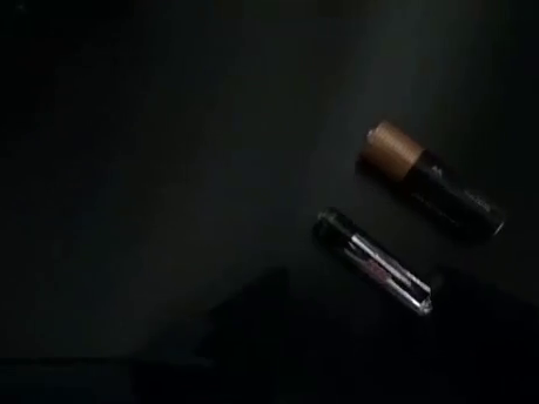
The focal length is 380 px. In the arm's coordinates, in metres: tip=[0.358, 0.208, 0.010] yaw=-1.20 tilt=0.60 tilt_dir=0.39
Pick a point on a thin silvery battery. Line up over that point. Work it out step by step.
Thin silvery battery: pixel (375, 261)
Going straight down, the gripper lands at: (353, 281)
Error right in the picture ≈ 0.007 m
Error up in the picture ≈ 0.006 m
Picture right, in the arm's axes = (cos(yaw), sin(yaw)) = (cos(-1.20), sin(-1.20)) = (0.362, -0.932)
Picture up, in the arm's axes = (-sin(yaw), cos(yaw)) = (0.932, 0.362)
Move = error right * picture right + error up * picture up = 0.007 * (0.362, -0.932) + 0.006 * (0.932, 0.362) = (0.008, -0.004) m
New position = tip + move = (0.358, 0.208) + (0.008, -0.004) = (0.366, 0.204) m
Length of the move = sqrt(0.008^2 + (-0.004)^2) = 0.009 m
Lined up already (within 0.02 m)? 0.009 < 0.02, so yes
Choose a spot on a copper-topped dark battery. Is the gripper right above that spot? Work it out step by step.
Copper-topped dark battery: pixel (429, 189)
Going straight down, the gripper lands at: (353, 281)
Error right in the picture ≈ 0.024 m
Error up in the picture ≈ 0.028 m
Picture right, in the arm's axes = (cos(yaw), sin(yaw)) = (cos(-1.20), sin(-1.20)) = (0.362, -0.932)
Picture up, in the arm's axes = (-sin(yaw), cos(yaw)) = (0.932, 0.362)
Move = error right * picture right + error up * picture up = 0.024 * (0.362, -0.932) + 0.028 * (0.932, 0.362) = (0.035, -0.012) m
New position = tip + move = (0.358, 0.208) + (0.035, -0.012) = (0.393, 0.196) m
Length of the move = sqrt(0.035^2 + (-0.012)^2) = 0.037 m
Lined up (within 0.02 m)? 0.037 >= 0.02, so no
